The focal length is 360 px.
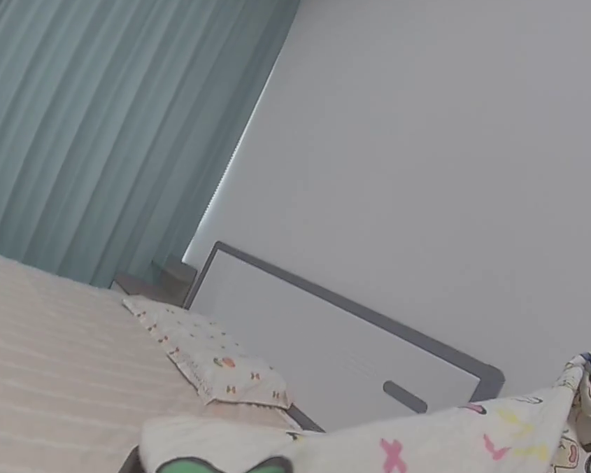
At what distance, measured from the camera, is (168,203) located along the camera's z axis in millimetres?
2018

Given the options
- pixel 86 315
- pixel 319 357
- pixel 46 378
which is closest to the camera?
pixel 46 378

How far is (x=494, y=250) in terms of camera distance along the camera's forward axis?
1085 mm

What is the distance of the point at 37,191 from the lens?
1471mm

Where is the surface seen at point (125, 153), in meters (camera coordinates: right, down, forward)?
(-0.883, -0.463, 1.769)

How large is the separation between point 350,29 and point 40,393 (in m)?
2.151

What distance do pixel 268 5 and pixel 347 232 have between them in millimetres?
1685

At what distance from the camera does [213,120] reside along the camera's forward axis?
2095mm

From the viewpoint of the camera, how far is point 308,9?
227.2 centimetres

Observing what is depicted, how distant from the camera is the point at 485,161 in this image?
1202mm

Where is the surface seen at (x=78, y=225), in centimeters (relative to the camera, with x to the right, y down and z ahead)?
(-111.9, -7.0, 166.2)

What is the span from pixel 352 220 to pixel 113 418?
111.6 centimetres

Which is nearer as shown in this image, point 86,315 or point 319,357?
point 86,315

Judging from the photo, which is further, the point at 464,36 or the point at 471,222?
the point at 464,36

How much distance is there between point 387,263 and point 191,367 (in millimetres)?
745

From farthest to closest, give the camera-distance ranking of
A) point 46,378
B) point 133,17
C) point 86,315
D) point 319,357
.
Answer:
1. point 133,17
2. point 319,357
3. point 86,315
4. point 46,378

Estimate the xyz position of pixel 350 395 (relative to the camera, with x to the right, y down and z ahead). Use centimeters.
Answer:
(19.9, 50.3, 114.7)

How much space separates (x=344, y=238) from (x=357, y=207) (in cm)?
13.5

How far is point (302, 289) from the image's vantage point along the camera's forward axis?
1457mm

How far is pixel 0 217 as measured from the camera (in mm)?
1357

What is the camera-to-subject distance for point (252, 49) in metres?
2.172

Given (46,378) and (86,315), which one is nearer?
(46,378)

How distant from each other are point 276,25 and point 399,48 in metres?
0.994
